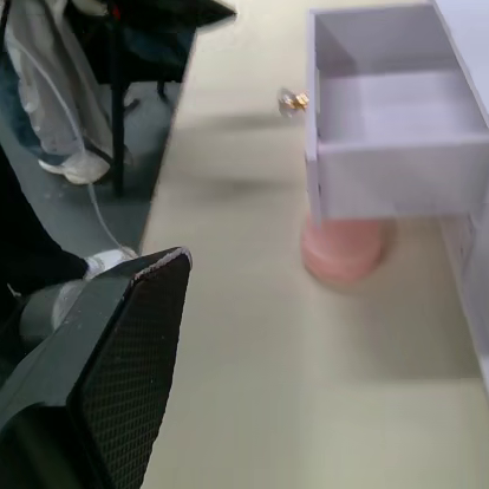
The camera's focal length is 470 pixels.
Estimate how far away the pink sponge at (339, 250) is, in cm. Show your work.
Physical span: about 5.2 cm
Edges: (302, 248), (382, 253)
Span in pixels = sqrt((382 - 302)^2 + (253 - 248)^2) = 80 px
Distance = focal length * physical span / span in pixels = 470 * 5.2 / 80 = 30.6 cm
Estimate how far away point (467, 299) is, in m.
0.271
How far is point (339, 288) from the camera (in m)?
0.298
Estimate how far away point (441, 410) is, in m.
0.243
